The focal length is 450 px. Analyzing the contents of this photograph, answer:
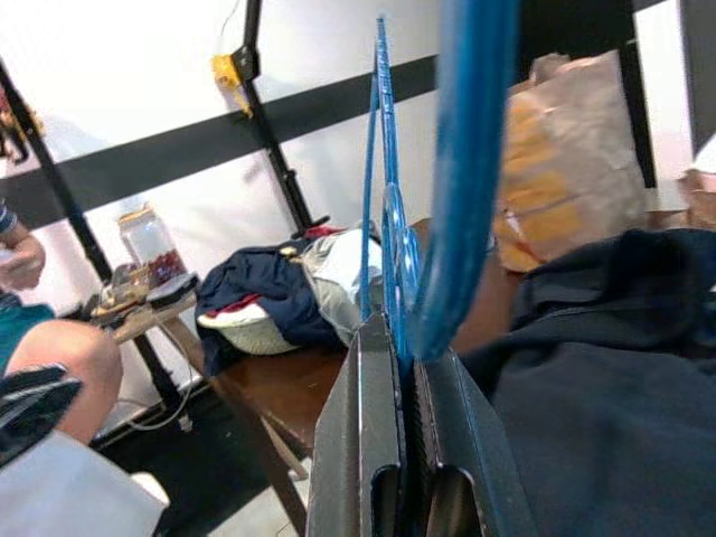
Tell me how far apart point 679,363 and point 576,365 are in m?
0.062

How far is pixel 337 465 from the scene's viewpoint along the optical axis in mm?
67

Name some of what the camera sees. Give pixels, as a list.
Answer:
- blue wire (393, 256)

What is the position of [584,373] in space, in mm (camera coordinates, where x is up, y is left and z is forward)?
(-77, -158, 312)

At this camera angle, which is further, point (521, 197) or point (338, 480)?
point (521, 197)

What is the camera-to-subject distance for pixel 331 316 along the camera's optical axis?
623mm

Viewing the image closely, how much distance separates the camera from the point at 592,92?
537 mm

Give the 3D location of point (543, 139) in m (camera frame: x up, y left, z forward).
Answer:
(0.145, -0.220, 0.531)

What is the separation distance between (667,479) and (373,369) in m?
0.231

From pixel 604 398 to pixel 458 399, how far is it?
26.0 centimetres

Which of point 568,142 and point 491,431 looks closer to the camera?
point 491,431

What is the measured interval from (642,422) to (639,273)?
0.118 m

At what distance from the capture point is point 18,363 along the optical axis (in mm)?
851

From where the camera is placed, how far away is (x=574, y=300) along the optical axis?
1.154ft

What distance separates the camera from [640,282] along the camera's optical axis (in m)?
0.328

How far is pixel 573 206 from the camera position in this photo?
54.0 centimetres

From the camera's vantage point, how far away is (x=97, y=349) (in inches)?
33.71
